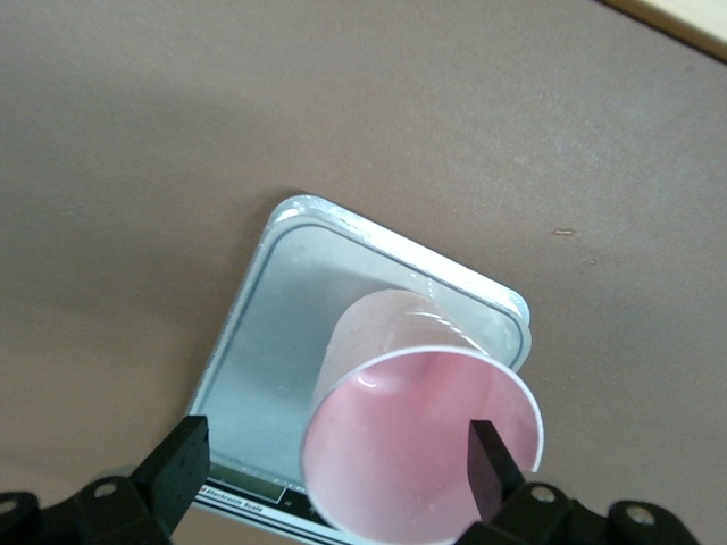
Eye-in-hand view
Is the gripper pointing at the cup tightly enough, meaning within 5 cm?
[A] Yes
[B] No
[A]
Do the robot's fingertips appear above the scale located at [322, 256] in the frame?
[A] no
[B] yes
[A]
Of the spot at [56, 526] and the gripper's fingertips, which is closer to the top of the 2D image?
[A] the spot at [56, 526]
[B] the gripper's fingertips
[B]
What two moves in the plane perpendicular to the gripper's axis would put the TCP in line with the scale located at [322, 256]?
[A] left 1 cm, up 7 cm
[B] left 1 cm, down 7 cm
[A]
